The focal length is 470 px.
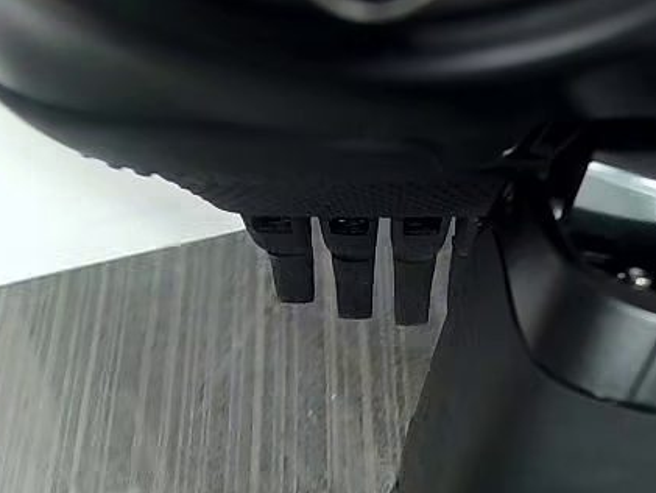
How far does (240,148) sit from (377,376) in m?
0.511

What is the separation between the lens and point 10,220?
0.743m

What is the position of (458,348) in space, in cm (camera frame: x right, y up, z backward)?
(1.9, -1.5, -6.7)

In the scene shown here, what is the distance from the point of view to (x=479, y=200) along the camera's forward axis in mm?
76

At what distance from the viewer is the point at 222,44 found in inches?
2.17

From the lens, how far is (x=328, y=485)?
20.23 inches

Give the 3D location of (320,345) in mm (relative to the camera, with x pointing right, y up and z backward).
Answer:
(-9, -125, -586)

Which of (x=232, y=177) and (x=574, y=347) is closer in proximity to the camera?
(x=574, y=347)

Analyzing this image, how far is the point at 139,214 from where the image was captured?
28.15 inches

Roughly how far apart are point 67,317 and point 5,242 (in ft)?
0.467

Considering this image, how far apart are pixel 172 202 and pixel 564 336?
68.7 cm

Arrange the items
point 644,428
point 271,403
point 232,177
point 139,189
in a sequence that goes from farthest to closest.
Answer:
point 139,189 → point 271,403 → point 232,177 → point 644,428

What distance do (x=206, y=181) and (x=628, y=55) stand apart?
5.9 cm

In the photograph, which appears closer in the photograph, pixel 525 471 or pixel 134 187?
pixel 525 471

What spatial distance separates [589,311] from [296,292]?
4.33 inches

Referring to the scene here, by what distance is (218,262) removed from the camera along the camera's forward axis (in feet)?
2.266

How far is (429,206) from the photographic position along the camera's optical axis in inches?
3.18

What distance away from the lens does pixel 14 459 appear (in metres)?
0.691

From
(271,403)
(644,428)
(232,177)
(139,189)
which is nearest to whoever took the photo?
(644,428)

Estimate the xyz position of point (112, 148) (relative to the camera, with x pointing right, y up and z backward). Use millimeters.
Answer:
(-28, 12, -69)

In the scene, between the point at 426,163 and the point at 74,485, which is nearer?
the point at 426,163

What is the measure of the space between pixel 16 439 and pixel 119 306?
223 mm

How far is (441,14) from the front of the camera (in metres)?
0.052
